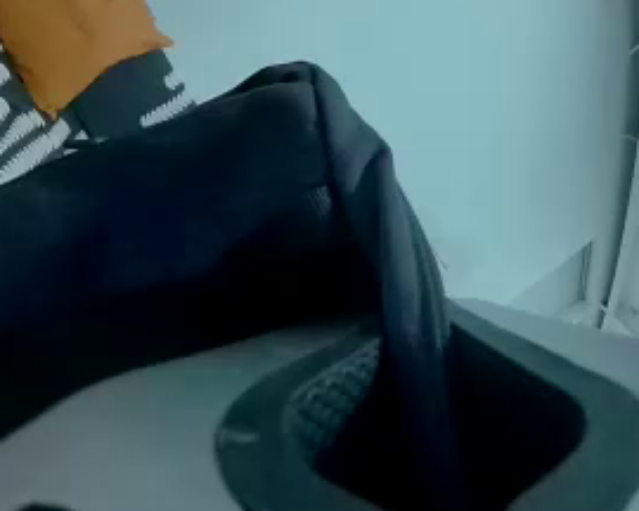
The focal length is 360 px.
How far apart, point to point, are the surface at (x=521, y=254) and the surface at (x=628, y=152) in cm? Roughly is fine.
114 centimetres.
How far from the camera would you say the surface at (x=552, y=166) is in cm? Roughly is fine.
176 centimetres.
Depth of the surface at (x=521, y=254) from the viewer in cm? Roughly is fine.
229 centimetres.
Find the distance between the surface at (x=446, y=50) and the camera. (Unit: cm) Roughly is fine.
114 centimetres.
Depth of the surface at (x=628, y=152) from the viewer in cm? Roughly is fine.
192 centimetres.
How far is the surface at (x=491, y=20) located from the surface at (x=588, y=53) in cm? Roughly is fine.
72 centimetres.
What's the depth of the surface at (x=424, y=176) in this frame in cm? Roughly is fine.
156 centimetres.
How far into the scene is the surface at (x=491, y=20), counting from the camera in cm? Roughly is fine.
107 centimetres.
